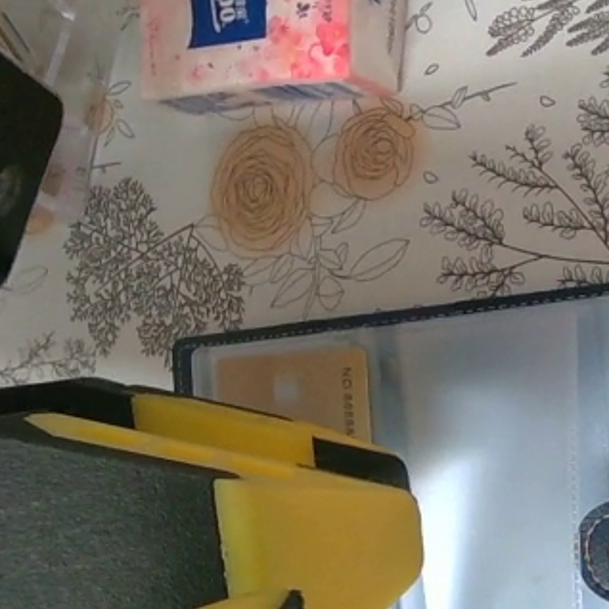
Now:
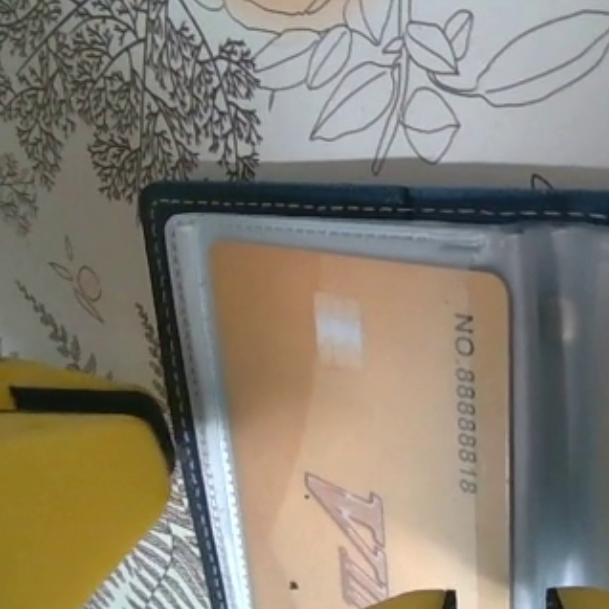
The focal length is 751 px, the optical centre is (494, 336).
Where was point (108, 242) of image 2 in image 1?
[142, 381]
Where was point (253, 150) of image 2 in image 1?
[239, 316]
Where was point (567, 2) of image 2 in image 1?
[386, 236]
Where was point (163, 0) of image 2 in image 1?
[194, 248]
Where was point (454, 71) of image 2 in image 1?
[340, 268]
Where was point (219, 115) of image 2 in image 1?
[221, 301]
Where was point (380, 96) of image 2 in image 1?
[306, 283]
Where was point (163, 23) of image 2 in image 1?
[193, 259]
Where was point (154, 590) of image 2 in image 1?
out of view
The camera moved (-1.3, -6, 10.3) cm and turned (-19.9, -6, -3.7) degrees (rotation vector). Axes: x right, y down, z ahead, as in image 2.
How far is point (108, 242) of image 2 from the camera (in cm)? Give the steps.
In image 1: (142, 381)
Lens distortion: small
Without the rotation = (142, 381) rotated by (19.9, 6, 3.7) degrees = (227, 97)
Disparity in y = 97 − 242 = -145 px
Pixels from centre = 97 − 336 = -239 px
Depth = (focal length × move down − pixels from centre × move ahead) / disparity = (751 × (-6) − (-239) × 10.3) / (-145) = (-4506 − (-2461.7)) / (-145) = -2044.3 / (-145) = 14.1 cm
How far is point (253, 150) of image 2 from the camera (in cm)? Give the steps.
In image 1: (239, 316)
Lens distortion: small
Without the rotation = (239, 316) rotated by (19.9, 6, 3.7) degrees = (319, 31)
Disparity in y = 31 − 150 = -119 px
Pixels from centre = 31 − 336 = -305 px
Depth = (focal length × move down − pixels from centre × move ahead) / disparity = (751 × (-6) − (-305) × 10.3) / (-119) = (-4506 − (-3141.5)) / (-119) = -1364.5 / (-119) = 11.5 cm
